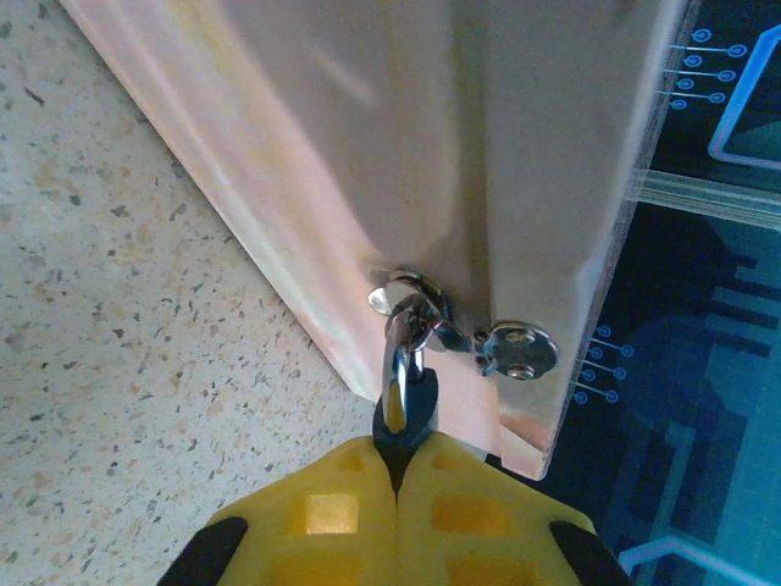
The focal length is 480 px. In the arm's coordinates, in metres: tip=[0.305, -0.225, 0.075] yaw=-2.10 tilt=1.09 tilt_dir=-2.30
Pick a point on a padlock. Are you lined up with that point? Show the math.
Padlock: pixel (404, 403)
Spot straight below the gripper: (172, 357)
Gap right in the picture ≈ 0.004 m
Gap up in the picture ≈ 0.014 m (measured parallel to the ground, though from here the point appears below the landing spot)
Picture right, in the arm's axes = (cos(yaw), sin(yaw)) = (cos(-2.10), sin(-2.10)) = (-0.505, -0.863)
Picture up, in the arm's axes = (-sin(yaw), cos(yaw)) = (0.863, -0.505)
Move = gap right × picture right + gap up × picture up = 0.004 × (-0.505, -0.863) + 0.014 × (0.863, -0.505) = (0.010, -0.011) m
Goal = tip + move = (0.305, -0.225) + (0.010, -0.011) = (0.315, -0.236) m
Length of the move = √(0.010² + (-0.011)²) = 0.015 m
Lined up (within 0.02 m)? 0.015 < 0.02, so yes
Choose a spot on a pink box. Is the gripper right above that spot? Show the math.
Pink box: pixel (488, 147)
Spot straight below the gripper: (172, 357)
Gap right in the picture ≈ 0.007 m
Gap up in the picture ≈ 0.063 m
Picture right, in the arm's axes = (cos(yaw), sin(yaw)) = (cos(-2.10), sin(-2.10)) = (-0.505, -0.863)
Picture up, in the arm's axes = (-sin(yaw), cos(yaw)) = (0.863, -0.505)
Move = gap right × picture right + gap up × picture up = 0.007 × (-0.505, -0.863) + 0.063 × (0.863, -0.505) = (0.051, -0.038) m
Goal = tip + move = (0.305, -0.225) + (0.051, -0.038) = (0.356, -0.263) m
Length of the move = √(0.051² + (-0.038)²) = 0.064 m
Lined up (within 0.02 m)? 0.064 ≥ 0.02, so no
